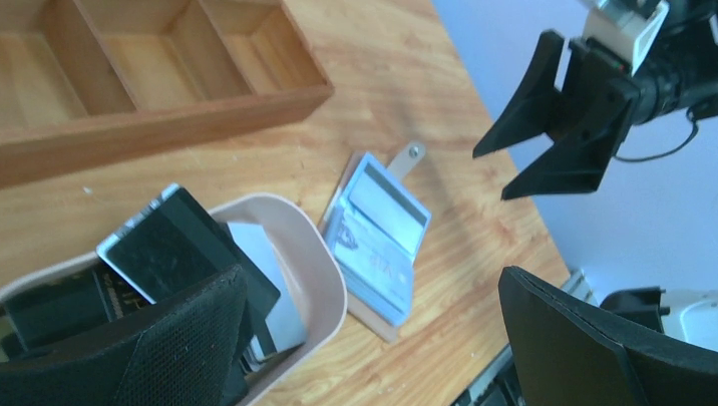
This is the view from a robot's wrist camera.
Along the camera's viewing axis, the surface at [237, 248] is 9.8 inches out.
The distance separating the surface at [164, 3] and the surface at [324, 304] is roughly 9.0 inches.
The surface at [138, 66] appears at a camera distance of 11.9 inches.
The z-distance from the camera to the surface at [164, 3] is 11.8 inches.
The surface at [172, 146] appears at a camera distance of 11.4 inches.
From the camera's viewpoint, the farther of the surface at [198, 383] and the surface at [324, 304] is the surface at [324, 304].
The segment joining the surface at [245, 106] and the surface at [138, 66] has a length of 3.2 inches.
